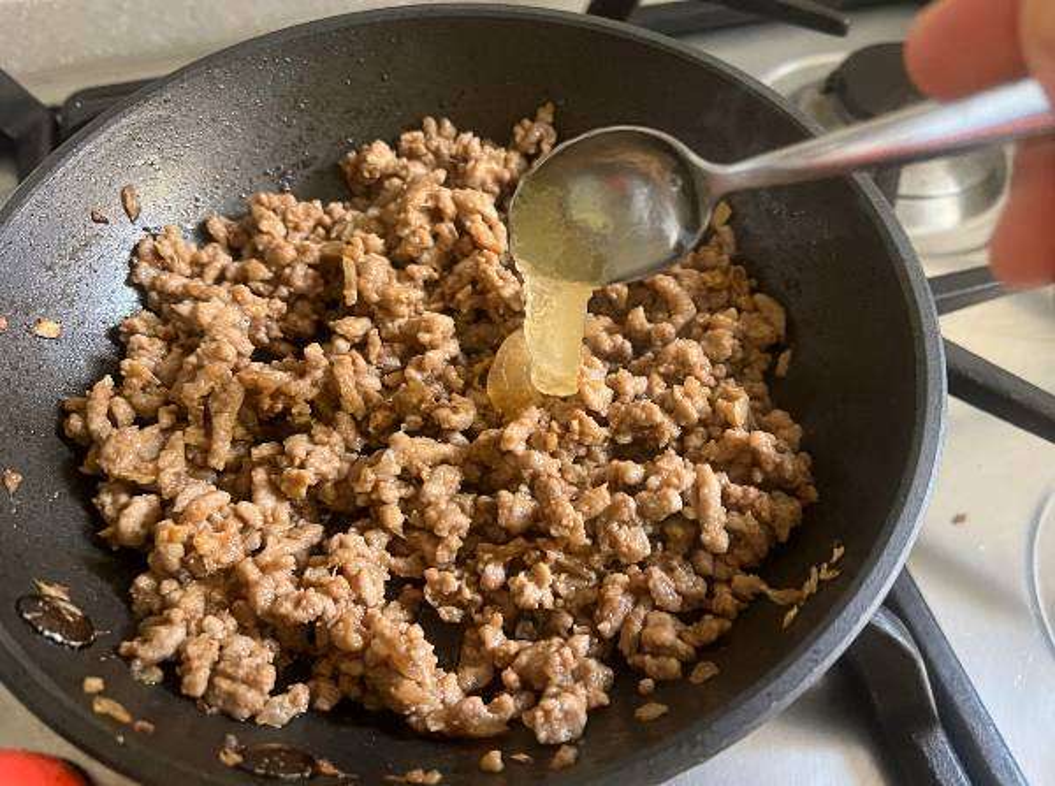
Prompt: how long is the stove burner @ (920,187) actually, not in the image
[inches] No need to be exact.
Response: About 3 inches.

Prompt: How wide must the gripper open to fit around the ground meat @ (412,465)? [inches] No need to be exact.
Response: That'd be about 9 inches.

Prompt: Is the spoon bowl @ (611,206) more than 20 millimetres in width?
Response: yes

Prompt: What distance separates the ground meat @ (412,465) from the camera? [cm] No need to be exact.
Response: Around 50 centimetres.

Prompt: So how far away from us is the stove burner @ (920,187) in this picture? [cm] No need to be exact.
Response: 59 centimetres from the camera.

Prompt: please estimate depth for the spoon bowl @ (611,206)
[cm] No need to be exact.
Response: Somewhere near 47 centimetres.

